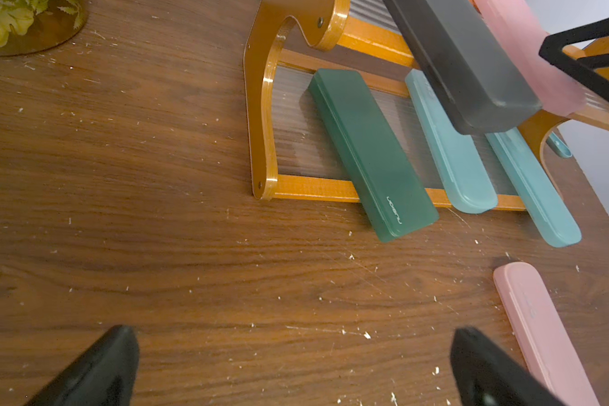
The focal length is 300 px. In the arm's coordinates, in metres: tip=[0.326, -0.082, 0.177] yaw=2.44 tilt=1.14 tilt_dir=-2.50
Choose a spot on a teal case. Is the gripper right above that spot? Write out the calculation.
Teal case: at (395, 199)
Going straight down, the gripper lands at: (204, 366)
Error right in the image: about 0.152 m
Error up in the image: about 0.130 m
Image right, in the arm's axes = (cos(yaw), sin(yaw)) = (cos(2.44), sin(2.44)) = (-0.764, 0.645)
Image up, in the arm's axes = (-sin(yaw), cos(yaw)) = (-0.645, -0.764)
Move = error right * image right + error up * image up = 0.152 * (-0.764, 0.645) + 0.130 * (-0.645, -0.764) = (-0.200, -0.001) m
Goal = tip + move = (0.326, -0.082) + (-0.200, -0.001) = (0.126, -0.083) m
Distance to move = sqrt((-0.200)^2 + (-0.001)^2) = 0.200 m
Lined up (within 0.02 m)? 0.200 >= 0.02, so no
